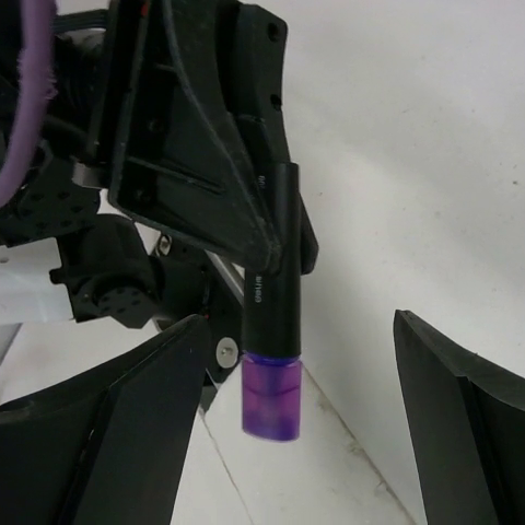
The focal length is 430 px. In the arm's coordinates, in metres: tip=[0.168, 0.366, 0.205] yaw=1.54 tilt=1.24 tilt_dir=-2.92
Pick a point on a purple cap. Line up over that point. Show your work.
Purple cap: pixel (271, 382)
Spot straight below the gripper: (469, 353)
Offset right in the image ≈ -0.020 m
Offset up in the image ≈ -0.020 m
Image right, in the arm's axes = (cos(yaw), sin(yaw)) = (cos(1.54), sin(1.54)) = (0.031, 1.000)
Image up, in the arm's axes = (-sin(yaw), cos(yaw)) = (-1.000, 0.031)
Move = offset right * image right + offset up * image up = -0.020 * (0.031, 1.000) + (-0.020) * (-1.000, 0.031) = (0.019, -0.021) m
Target = tip + move = (0.168, 0.366) + (0.019, -0.021) = (0.187, 0.345) m
Length of the move = sqrt(0.019^2 + (-0.021)^2) = 0.028 m
Lined up already (within 0.02 m)? 0.028 >= 0.02, so no
